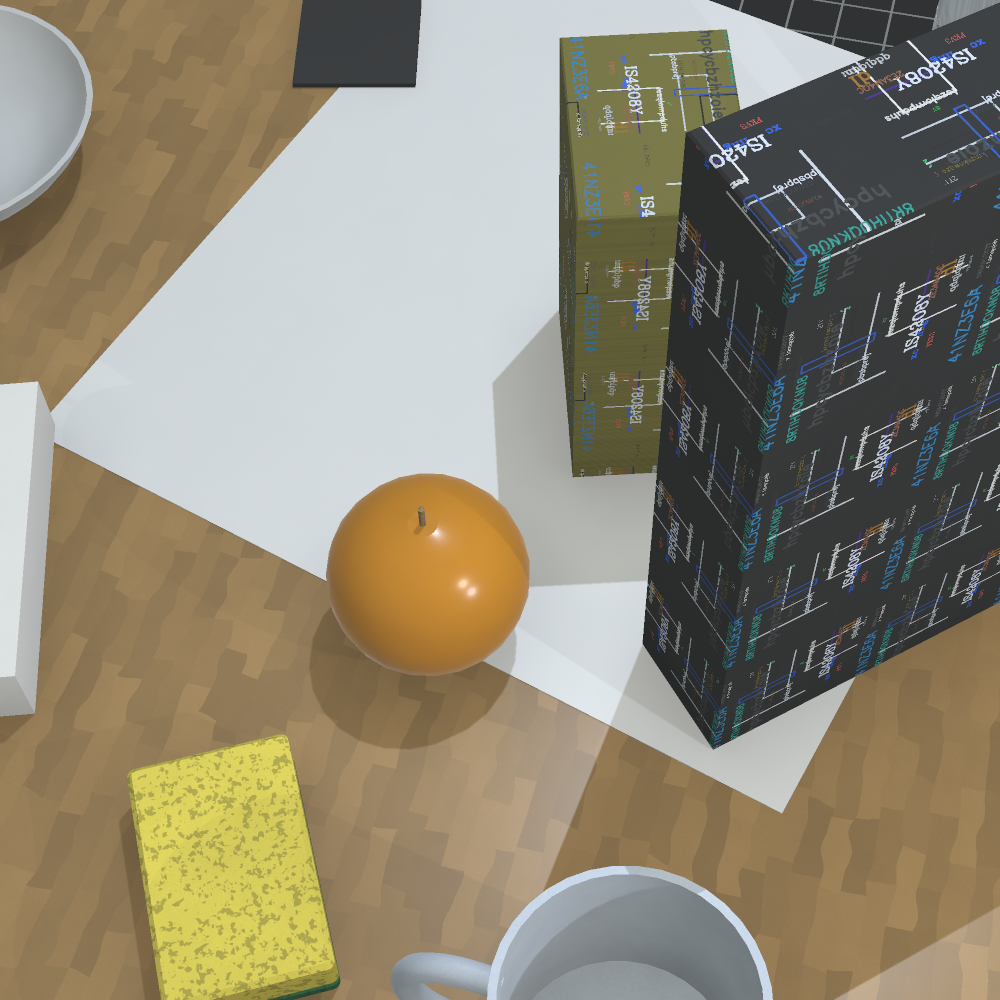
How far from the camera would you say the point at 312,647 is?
73.8 cm

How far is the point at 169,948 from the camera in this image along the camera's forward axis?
64.4 cm

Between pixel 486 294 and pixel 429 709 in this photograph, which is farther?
pixel 486 294

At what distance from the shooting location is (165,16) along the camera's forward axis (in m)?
0.95

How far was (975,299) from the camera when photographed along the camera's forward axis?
529 millimetres

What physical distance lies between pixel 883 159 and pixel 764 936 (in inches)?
12.29

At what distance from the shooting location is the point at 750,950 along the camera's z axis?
573 mm

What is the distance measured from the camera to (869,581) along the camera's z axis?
654 millimetres

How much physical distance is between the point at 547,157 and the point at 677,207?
0.25 meters

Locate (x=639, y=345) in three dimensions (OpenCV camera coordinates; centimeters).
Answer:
(5.5, -6.1, 70.5)

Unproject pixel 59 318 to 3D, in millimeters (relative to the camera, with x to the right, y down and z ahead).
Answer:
(-206, -85, 838)

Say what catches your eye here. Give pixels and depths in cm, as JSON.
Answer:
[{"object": "tile", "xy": [357, 44], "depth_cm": 93.1}, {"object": "sponge", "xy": [231, 876], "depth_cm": 65.8}]

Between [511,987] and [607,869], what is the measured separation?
0.190 feet

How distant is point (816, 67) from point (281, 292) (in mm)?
301

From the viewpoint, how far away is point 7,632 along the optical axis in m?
0.71

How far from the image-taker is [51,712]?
2.377 feet

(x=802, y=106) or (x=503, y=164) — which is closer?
(x=802, y=106)

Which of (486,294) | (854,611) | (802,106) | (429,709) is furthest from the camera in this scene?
(486,294)
